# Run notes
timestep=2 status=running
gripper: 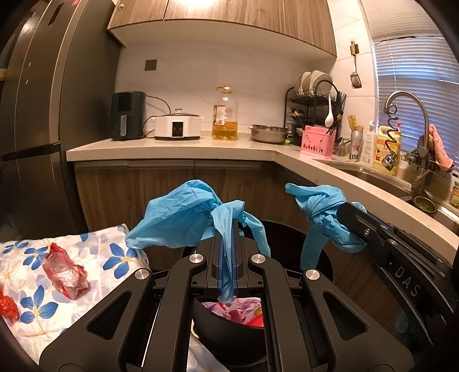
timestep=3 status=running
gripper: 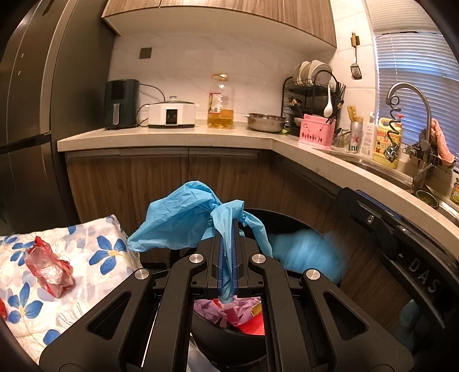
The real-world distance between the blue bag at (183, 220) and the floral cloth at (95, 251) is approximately 0.262m.
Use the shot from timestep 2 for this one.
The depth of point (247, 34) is 0.809m.
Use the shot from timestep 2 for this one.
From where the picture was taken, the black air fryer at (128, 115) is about 0.836m away.
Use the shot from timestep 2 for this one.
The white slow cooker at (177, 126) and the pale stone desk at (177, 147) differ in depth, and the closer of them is the pale stone desk.
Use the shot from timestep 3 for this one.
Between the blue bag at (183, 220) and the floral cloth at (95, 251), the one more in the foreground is the blue bag.
